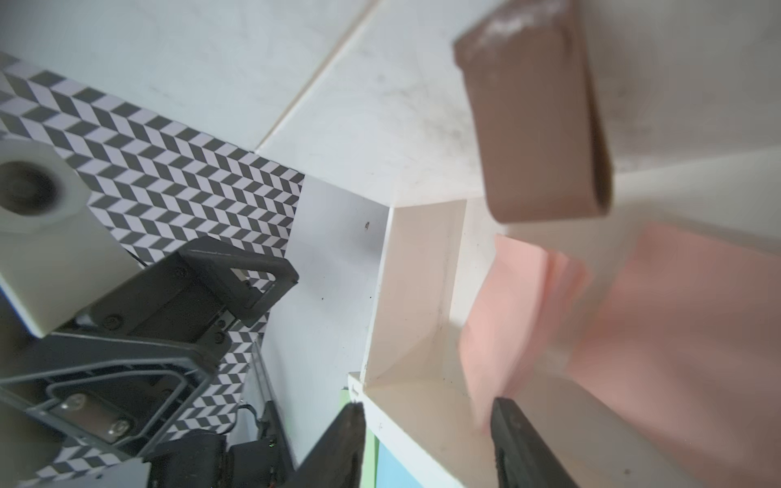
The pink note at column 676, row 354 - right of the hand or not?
Yep.
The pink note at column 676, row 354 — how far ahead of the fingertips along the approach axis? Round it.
About 2 cm.
